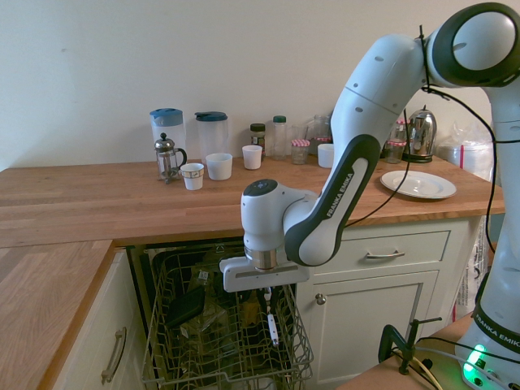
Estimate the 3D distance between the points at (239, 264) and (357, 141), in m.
0.364
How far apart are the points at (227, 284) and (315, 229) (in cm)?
27.7
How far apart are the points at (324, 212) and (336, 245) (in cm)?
7.1
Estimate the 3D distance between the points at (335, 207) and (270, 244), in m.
0.175
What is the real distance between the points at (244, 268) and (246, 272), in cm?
1.6
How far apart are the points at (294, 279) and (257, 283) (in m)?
0.084
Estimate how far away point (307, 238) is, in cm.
56.5
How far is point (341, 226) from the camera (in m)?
0.567
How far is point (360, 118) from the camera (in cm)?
54.1
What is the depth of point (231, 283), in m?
0.729
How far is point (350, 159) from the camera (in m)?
0.532
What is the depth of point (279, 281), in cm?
74.3
